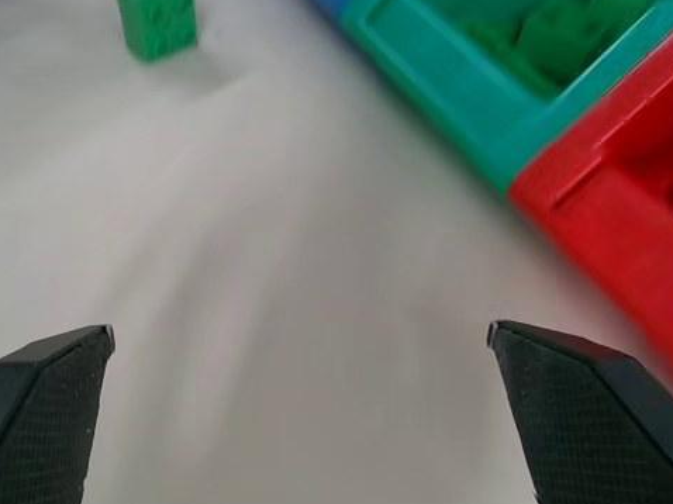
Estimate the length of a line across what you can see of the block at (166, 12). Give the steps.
Actual size ≈ 3.5 cm
Edge pixels: (122, 24), (195, 6)
Size in the image = √((195 − 122)² + (24 − 6)²) = 75 px
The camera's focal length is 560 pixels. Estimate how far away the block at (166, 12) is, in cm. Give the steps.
Depth = focal length × actual size ÷ size in the image = 560 × 3.5 ÷ 75 = 26.1 cm
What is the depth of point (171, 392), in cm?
17.6
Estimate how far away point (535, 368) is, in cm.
8.6
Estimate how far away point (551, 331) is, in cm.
9.1
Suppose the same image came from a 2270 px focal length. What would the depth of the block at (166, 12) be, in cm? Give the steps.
Depth = focal length × actual size ÷ size in the image = 2270 × 3.5 ÷ 75 = 105.9 cm
